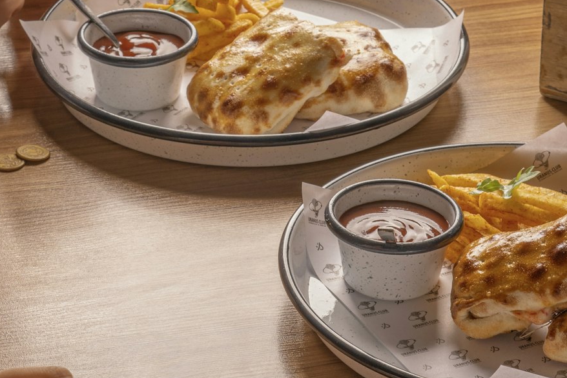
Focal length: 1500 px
How far off is the golden baked pastry at [265, 75] from whoever took this picture? Answer: 34.4 inches.
How wide should I open the fingers to get around the golden baked pastry at [265, 75]? Answer: 2.3 inches.
